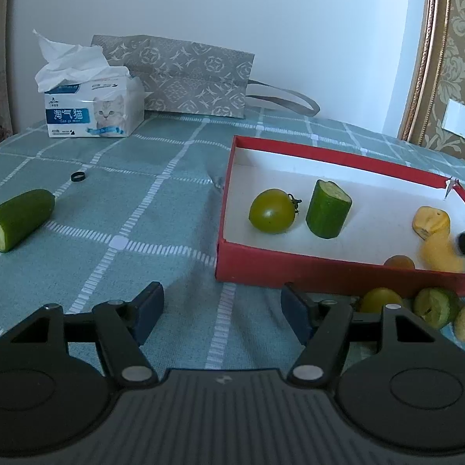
**which way does the red box @ (242, 263) need to move to get to the yellow fruit chunk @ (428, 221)? left or right?**
right

**Direction in the image for moving the tissue pack to the green tomato @ (274, 209)? Answer up or down.**
down

**hey, in this photo is the tissue pack on the left or right side of the red box @ (242, 263)?**
left

**To bring the tissue pack to the green tomato @ (274, 209), is the motion to the right or to the left in the image?**
right

**Would the robot find the green tomato @ (274, 209) narrow enough for its fingers, which open to 5 cm?**
yes

**In this wrist-camera shot, is the green tomato @ (274, 209) to the right or the left of the grey patterned bag @ (187, 77)?**
right

**Up or down: where is the green tomato @ (274, 209) in the image relative to the grey patterned bag @ (187, 77)?**
down

